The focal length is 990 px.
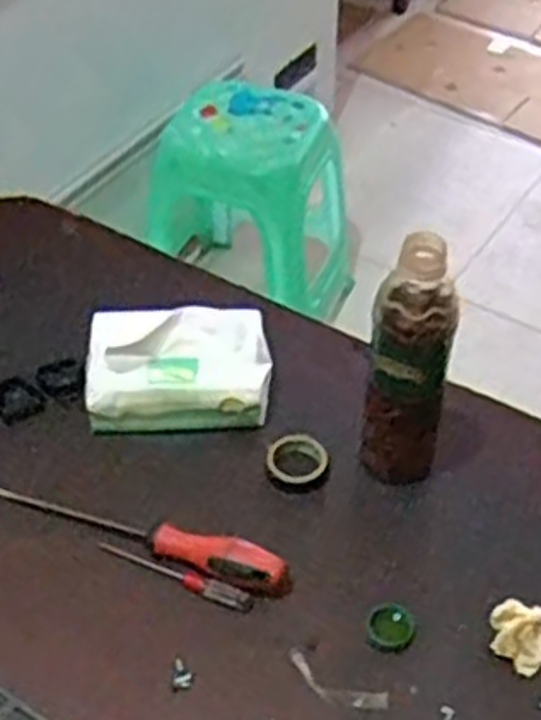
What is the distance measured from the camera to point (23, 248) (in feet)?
3.20

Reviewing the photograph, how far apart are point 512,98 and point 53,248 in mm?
1823

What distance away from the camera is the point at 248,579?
0.69m

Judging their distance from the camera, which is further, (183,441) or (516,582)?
(183,441)

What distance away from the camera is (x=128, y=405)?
2.606 feet

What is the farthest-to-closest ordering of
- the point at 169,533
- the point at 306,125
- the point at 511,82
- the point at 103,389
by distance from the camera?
the point at 511,82, the point at 306,125, the point at 103,389, the point at 169,533

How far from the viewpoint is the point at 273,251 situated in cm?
180.2

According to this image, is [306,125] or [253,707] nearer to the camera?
[253,707]

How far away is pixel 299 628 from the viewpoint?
2.243 ft

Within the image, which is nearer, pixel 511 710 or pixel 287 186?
pixel 511 710

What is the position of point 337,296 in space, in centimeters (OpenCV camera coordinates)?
(13.5, -12.8, 202.3)

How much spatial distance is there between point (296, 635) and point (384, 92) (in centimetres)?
200.4

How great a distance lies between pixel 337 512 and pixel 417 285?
8.05 inches

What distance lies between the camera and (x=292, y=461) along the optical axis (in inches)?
30.58

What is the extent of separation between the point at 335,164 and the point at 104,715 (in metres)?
1.35

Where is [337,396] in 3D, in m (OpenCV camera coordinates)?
(0.056, 0.031, 0.830)

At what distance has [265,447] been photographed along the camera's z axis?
787 millimetres

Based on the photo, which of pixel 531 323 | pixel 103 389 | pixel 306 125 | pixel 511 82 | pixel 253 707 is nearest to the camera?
pixel 253 707

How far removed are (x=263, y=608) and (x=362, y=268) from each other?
4.474 ft

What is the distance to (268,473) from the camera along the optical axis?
2.527 ft

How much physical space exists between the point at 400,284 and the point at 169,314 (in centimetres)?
21.9

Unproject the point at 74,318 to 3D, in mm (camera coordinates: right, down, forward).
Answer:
(-173, -36, 886)

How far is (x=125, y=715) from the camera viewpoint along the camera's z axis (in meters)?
0.65
